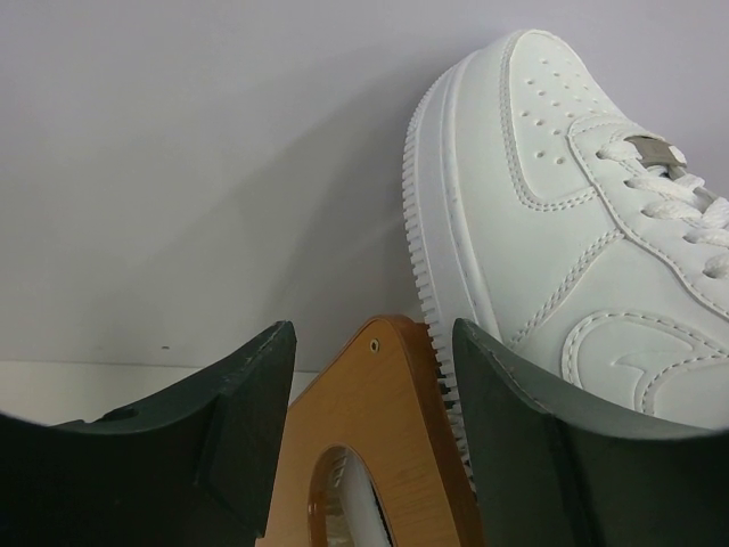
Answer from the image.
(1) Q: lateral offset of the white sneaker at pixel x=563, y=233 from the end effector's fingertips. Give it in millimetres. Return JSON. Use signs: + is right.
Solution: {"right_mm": 59}
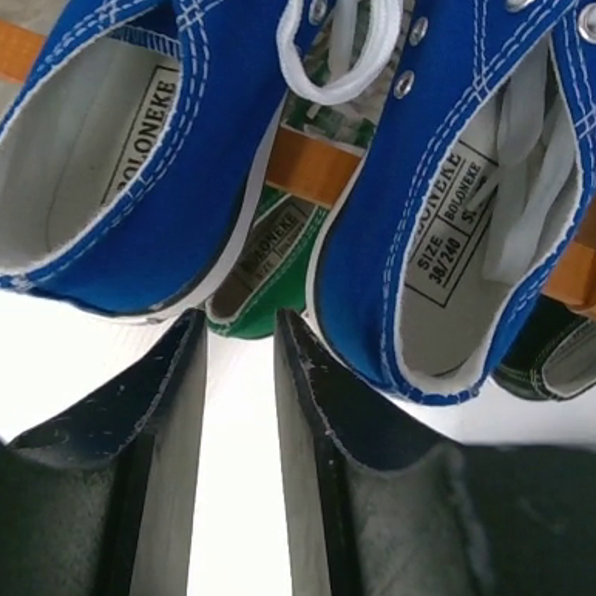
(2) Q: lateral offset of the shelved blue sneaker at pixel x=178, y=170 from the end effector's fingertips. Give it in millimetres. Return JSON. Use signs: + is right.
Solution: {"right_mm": -14}
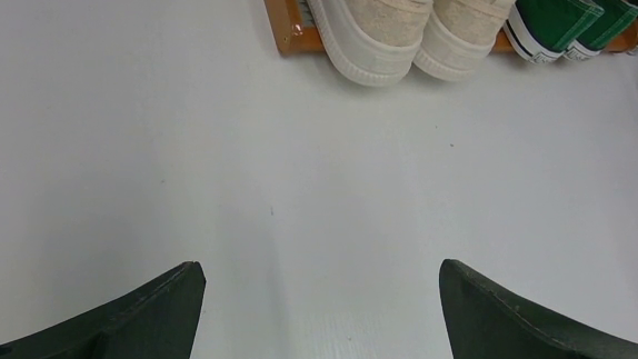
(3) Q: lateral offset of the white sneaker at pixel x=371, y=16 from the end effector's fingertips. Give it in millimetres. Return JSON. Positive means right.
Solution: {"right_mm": 39}
